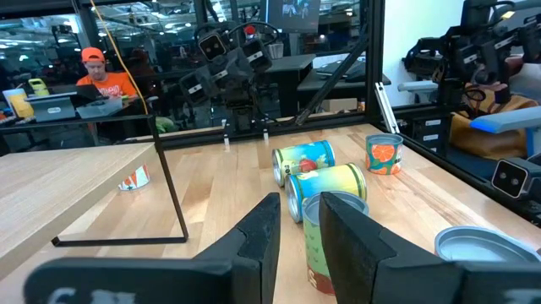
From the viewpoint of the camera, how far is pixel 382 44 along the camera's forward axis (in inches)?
26.98

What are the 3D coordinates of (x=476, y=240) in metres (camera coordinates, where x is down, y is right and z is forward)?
(0.068, 0.163, 0.216)

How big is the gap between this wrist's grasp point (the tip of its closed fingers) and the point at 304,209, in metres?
0.169

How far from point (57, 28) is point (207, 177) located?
3696 millimetres

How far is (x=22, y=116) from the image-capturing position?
6.262ft

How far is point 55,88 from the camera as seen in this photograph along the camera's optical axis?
212.6 centimetres

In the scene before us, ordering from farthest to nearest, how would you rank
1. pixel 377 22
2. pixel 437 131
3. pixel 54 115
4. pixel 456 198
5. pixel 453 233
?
pixel 54 115, pixel 437 131, pixel 377 22, pixel 456 198, pixel 453 233

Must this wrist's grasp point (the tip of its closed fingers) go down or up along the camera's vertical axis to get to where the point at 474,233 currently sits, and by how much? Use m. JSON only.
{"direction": "down", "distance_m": 0.045}

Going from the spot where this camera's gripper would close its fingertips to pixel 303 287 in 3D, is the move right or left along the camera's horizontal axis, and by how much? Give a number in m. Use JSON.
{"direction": "right", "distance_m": 0.022}

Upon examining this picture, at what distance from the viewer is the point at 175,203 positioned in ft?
1.158

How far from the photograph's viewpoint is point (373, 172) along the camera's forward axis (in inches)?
19.85

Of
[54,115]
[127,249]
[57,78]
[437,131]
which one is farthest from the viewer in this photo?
[57,78]

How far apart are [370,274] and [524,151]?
1.326 m

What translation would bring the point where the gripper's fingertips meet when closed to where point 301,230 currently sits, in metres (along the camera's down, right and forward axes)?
(0.084, 0.029, 0.267)

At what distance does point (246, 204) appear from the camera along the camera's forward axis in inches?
17.78

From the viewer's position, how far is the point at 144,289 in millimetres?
36

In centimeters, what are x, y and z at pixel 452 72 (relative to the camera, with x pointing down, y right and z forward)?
(-22.4, 48.7, 73.3)

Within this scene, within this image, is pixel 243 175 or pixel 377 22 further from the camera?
pixel 377 22

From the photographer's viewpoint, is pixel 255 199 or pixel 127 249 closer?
pixel 127 249

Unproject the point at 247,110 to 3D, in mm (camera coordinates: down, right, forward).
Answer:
(-119, -68, 731)

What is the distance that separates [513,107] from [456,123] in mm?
186

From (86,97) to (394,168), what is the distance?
2180 mm

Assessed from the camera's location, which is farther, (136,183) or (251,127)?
(251,127)

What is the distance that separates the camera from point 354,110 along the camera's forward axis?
828 millimetres

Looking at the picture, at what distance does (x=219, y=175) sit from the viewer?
0.569 m

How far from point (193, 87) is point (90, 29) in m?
3.347

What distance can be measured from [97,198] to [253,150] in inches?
18.46
